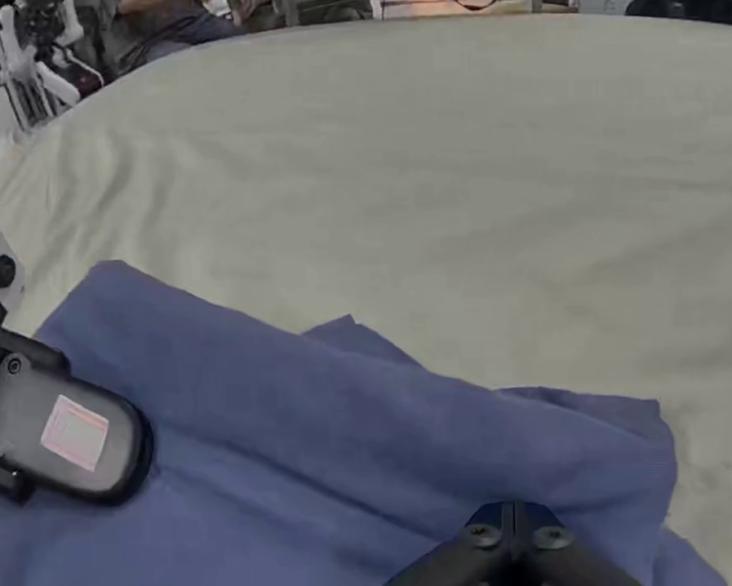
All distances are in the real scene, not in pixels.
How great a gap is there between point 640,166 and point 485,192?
3.76 inches

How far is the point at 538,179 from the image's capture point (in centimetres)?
24.1

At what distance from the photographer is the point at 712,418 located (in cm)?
11.7

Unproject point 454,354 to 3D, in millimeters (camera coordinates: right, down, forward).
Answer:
(32, 23, 169)

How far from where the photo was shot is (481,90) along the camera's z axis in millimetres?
369

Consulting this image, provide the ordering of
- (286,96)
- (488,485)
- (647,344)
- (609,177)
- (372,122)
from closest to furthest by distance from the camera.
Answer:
1. (488,485)
2. (647,344)
3. (609,177)
4. (372,122)
5. (286,96)

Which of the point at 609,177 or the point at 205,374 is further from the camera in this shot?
the point at 609,177

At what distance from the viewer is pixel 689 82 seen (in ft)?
1.075

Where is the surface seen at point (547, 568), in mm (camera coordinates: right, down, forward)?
(30, 51, 70)

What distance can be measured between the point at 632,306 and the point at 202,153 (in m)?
0.367

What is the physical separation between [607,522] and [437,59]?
49.4 cm

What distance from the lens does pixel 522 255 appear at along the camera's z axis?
0.198 m

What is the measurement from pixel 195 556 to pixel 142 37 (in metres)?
1.655

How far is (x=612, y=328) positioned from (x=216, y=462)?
157 millimetres

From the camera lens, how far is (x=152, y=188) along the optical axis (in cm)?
36.8

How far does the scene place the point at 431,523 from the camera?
0.398 feet

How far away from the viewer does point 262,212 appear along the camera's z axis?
28.4 cm

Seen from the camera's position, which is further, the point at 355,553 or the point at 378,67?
the point at 378,67

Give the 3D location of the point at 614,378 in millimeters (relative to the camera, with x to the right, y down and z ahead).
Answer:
(84, 30, 141)

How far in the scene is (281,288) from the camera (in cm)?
22.5

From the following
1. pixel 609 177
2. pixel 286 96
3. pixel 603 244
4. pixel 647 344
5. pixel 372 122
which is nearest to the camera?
pixel 647 344

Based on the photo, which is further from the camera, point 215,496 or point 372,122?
point 372,122

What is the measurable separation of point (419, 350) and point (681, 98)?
1.061ft
